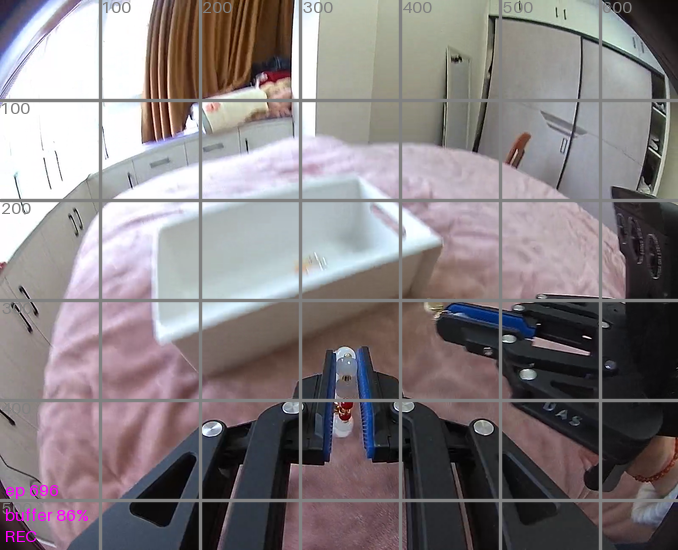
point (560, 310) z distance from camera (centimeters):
13
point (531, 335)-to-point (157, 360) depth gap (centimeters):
11
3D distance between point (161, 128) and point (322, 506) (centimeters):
220
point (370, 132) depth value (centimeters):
154
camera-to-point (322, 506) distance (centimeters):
16
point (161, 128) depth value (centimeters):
128
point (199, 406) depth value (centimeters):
21
